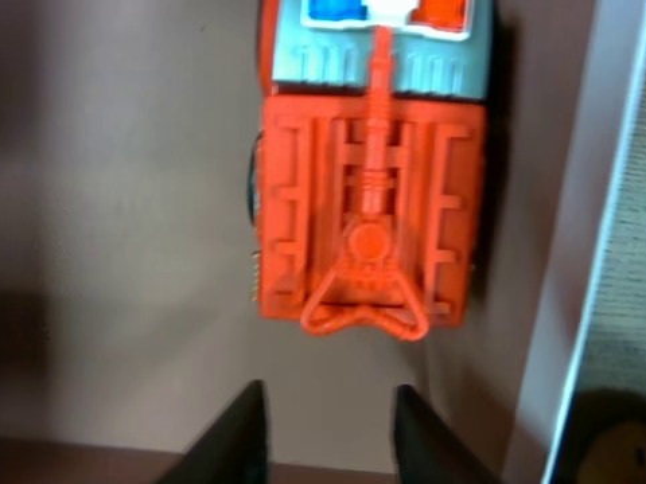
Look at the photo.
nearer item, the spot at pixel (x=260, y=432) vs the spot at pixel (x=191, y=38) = the spot at pixel (x=260, y=432)
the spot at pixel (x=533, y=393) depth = 8 centimetres
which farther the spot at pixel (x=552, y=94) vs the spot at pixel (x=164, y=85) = the spot at pixel (x=164, y=85)
